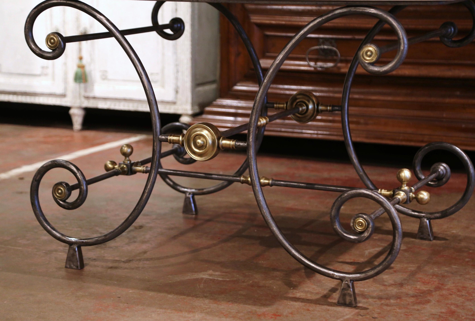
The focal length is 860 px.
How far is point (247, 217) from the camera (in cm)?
281.1
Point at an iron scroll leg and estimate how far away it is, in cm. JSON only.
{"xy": [349, 194], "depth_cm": 205.8}
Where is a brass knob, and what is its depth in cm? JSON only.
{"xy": [202, 141], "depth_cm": 218.6}
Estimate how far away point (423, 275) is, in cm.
229.8
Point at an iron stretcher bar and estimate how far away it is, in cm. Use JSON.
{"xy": [123, 33], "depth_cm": 235.2}
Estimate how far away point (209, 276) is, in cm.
227.6
